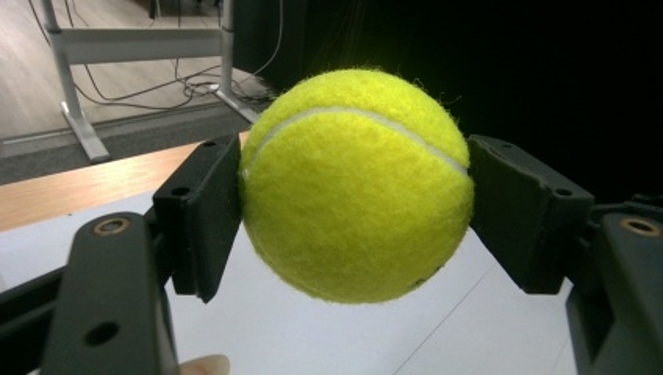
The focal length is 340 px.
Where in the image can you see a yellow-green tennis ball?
[355, 183]

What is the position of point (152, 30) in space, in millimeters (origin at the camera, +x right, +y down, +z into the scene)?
(-831, -731, 1564)

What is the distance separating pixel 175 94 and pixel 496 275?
2.062m

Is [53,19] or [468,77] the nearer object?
[468,77]

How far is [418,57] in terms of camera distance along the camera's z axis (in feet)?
4.444

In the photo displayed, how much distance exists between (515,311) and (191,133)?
1680 mm

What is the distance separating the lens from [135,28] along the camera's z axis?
1500 millimetres

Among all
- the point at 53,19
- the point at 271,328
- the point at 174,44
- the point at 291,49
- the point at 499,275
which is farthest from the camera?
the point at 291,49

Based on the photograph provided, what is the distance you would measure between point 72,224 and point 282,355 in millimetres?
231

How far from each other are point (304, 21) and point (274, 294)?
1.713m

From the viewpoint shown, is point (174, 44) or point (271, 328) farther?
point (174, 44)

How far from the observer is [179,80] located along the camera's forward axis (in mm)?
2149

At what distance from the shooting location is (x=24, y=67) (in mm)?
1845

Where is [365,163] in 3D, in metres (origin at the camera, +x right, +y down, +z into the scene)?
(0.007, -0.005, 0.075)

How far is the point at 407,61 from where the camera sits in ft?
4.732

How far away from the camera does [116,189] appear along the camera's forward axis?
0.392 metres

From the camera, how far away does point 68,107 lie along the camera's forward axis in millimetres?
1498

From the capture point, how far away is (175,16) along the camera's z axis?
3.115m
